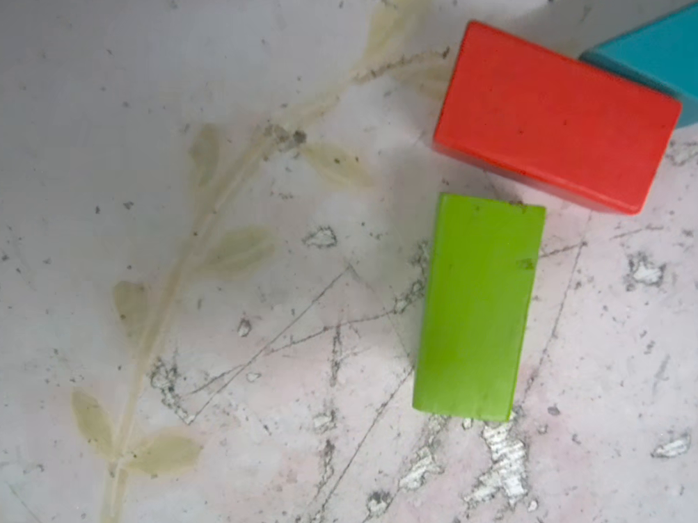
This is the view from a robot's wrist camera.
The green block near [477, 309] appears at a camera distance of thirteen centimetres.
Measured from the camera, the spot at [12, 238] is eighteen centimetres away.
The distance from the camera to the spot at [426, 213] comes out to sixteen centimetres.
The distance from the spot at [426, 213] to the green block near [477, 309] is four centimetres.
The spot at [575, 198] has a depth from the camera of thirteen centimetres.
The spot at [128, 205] lies at roughly seventeen centimetres from the camera.
From the viewpoint of this photo, the spot at [195, 3] is sixteen centimetres away.
